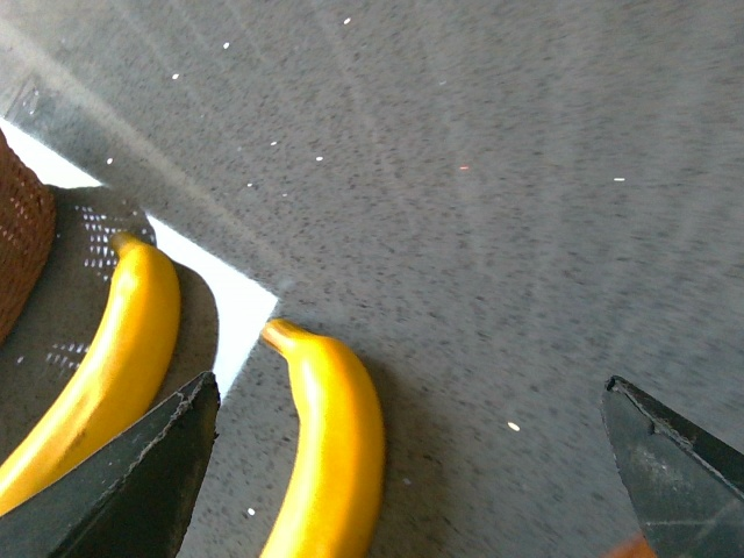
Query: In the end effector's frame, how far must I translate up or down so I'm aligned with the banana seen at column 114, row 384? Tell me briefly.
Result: It's 9.9 cm down.
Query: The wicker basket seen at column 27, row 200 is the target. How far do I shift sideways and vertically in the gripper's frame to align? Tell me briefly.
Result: Move the gripper 26.4 cm left and 4.6 cm down.
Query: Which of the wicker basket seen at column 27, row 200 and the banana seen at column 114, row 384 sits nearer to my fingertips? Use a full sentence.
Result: Among the wicker basket and the banana seen at column 114, row 384, the end effector's fingertips are closer to the banana.
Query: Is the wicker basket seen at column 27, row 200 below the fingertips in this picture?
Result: No.
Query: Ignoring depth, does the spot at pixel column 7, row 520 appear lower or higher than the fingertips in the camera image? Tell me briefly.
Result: In the camera image, the spot at pixel column 7, row 520 appears lower than the fingertips.
